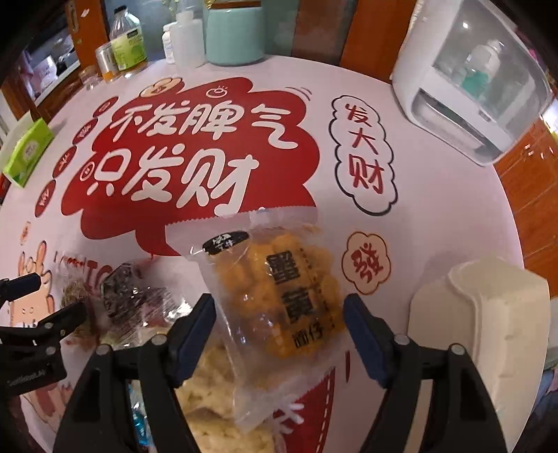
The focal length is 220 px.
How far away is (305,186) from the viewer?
194mm

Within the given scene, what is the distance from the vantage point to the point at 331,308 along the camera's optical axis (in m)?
0.115

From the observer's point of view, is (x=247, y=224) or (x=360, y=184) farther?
(x=360, y=184)

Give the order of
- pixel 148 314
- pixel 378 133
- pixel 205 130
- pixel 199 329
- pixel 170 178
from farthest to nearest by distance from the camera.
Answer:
pixel 378 133
pixel 205 130
pixel 170 178
pixel 148 314
pixel 199 329

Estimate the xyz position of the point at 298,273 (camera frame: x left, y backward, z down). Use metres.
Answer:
(-0.010, -0.115, 0.018)

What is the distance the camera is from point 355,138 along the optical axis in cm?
23.0

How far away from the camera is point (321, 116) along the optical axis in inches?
9.43

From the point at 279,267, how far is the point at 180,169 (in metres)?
0.153

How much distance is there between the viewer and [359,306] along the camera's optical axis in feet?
0.313

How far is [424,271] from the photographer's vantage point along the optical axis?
0.175 m

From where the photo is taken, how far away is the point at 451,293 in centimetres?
10.6

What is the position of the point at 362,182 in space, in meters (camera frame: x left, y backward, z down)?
(-0.086, -0.204, -0.060)

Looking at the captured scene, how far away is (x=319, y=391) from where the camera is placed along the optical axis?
0.132 meters

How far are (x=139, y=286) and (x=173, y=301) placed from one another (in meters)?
0.029

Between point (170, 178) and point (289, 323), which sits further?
point (170, 178)

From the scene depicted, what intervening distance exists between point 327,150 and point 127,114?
303 millimetres

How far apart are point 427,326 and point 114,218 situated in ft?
0.961
